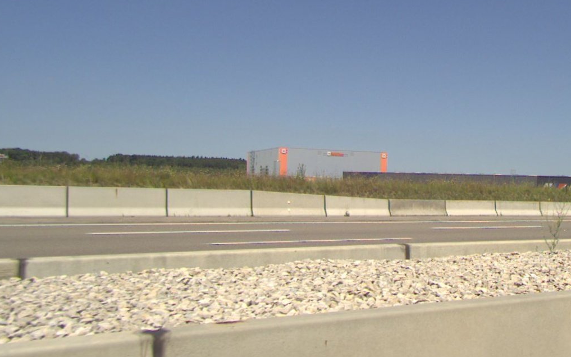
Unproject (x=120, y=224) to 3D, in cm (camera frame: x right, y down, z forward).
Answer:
(-510, 140, 1827)

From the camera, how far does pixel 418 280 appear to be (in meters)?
4.13

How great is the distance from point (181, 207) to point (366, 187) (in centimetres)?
1102

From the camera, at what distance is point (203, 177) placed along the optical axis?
27204 mm

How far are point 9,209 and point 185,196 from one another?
6089 millimetres

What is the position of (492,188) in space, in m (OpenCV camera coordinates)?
(13.13, 0.63, 33.73)

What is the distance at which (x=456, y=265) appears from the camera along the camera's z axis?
5.15 metres

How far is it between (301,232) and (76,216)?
8988 millimetres

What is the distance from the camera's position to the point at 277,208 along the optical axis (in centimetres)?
2475

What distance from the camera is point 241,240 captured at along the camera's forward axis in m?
13.6

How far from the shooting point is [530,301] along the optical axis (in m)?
3.35

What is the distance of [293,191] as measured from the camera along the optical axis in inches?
992

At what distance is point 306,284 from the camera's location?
13.1 feet

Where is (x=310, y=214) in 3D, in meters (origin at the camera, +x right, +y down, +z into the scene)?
(1.14, 1.51, 24.64)

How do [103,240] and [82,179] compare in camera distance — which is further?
[82,179]

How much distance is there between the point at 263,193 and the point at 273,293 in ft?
68.5

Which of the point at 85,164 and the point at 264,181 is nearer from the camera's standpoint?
the point at 85,164

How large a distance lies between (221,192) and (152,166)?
4.50m

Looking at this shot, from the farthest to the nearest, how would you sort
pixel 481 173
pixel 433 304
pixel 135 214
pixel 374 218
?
pixel 481 173
pixel 374 218
pixel 135 214
pixel 433 304

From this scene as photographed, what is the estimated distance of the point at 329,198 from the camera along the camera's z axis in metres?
25.9

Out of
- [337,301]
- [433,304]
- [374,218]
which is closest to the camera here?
[433,304]

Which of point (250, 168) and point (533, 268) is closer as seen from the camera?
point (533, 268)

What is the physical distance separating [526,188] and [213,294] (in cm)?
3545
